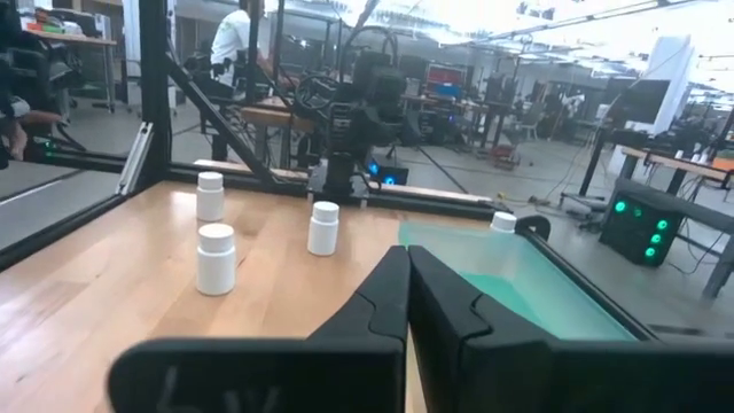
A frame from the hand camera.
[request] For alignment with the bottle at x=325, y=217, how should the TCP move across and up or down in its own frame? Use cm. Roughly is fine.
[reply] Left: 7 centimeters, down: 14 centimeters
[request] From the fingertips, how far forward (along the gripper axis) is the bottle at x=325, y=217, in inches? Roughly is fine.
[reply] 15 inches
